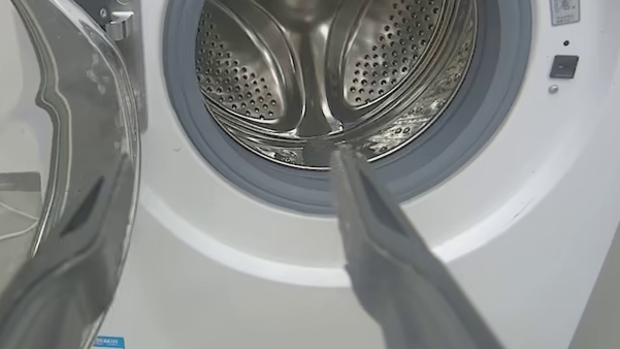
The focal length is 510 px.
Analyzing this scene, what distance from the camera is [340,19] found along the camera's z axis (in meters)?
0.835

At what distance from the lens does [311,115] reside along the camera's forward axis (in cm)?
88.6

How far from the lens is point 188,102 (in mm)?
485

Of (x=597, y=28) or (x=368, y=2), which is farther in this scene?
(x=368, y=2)

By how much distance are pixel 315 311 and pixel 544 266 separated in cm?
25.4

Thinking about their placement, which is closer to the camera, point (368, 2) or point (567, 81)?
point (567, 81)

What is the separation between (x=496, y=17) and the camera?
1.574 feet

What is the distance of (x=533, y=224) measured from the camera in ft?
1.846

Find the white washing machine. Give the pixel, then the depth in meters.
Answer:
[610,212], 0.565 meters

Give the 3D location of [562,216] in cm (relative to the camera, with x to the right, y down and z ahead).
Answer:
(25.8, 4.2, 56.2)

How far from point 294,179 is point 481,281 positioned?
0.234 meters

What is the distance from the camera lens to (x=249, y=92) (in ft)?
2.832

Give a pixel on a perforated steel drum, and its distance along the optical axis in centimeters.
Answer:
(328, 36), 84.5 centimeters

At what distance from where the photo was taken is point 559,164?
539mm

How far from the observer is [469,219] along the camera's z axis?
0.572 m

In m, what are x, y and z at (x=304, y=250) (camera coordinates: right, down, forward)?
(-0.007, 0.083, 0.571)

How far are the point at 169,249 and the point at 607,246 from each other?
18.29 inches

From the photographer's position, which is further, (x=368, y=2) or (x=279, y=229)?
(x=368, y=2)

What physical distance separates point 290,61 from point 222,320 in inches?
17.66
